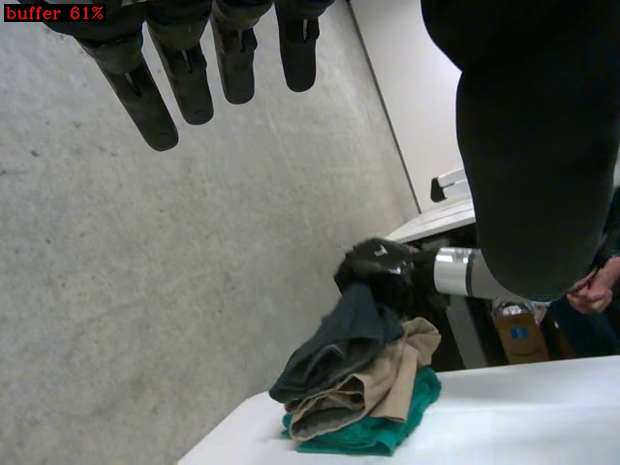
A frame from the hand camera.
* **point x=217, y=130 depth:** 105.6cm.
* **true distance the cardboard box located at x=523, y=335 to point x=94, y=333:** 172.2cm.
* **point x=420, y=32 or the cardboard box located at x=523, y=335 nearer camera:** The cardboard box located at x=523, y=335.
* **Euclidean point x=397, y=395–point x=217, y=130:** 83.5cm.
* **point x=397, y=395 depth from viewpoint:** 51.4cm.
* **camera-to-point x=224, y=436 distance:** 72.3cm.
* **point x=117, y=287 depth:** 69.0cm.
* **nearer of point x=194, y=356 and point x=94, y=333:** Point x=94, y=333.
